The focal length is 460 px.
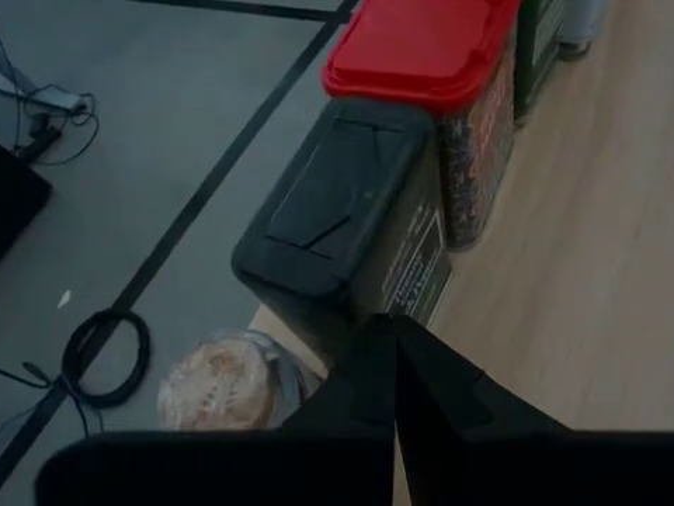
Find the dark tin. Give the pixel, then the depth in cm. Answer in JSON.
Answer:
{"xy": [350, 211], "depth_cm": 9.8}

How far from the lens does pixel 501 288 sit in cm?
16.5

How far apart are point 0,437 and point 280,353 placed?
5.158ft

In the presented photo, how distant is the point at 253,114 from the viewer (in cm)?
170.9

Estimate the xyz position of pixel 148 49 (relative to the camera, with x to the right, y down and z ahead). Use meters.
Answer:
(-0.887, -0.955, 2.166)

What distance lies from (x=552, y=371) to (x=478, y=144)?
0.257 feet

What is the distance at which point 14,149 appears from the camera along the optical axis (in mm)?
1991

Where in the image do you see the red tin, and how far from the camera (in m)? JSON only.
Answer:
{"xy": [427, 58], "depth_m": 0.117}

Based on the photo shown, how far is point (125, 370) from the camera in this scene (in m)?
1.29

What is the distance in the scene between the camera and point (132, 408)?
4.022ft

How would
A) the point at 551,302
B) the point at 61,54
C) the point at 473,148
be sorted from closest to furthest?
1. the point at 473,148
2. the point at 551,302
3. the point at 61,54

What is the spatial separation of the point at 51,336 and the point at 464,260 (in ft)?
5.22

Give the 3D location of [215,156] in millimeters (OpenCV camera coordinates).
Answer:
(-433, -344, 1645)

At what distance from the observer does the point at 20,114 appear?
2.13 metres

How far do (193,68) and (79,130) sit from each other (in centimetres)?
55.3

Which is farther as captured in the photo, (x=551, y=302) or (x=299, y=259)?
(x=551, y=302)

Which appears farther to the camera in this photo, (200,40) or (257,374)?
(200,40)

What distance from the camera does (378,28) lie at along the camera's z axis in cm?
12.9

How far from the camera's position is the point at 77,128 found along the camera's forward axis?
1.98 meters
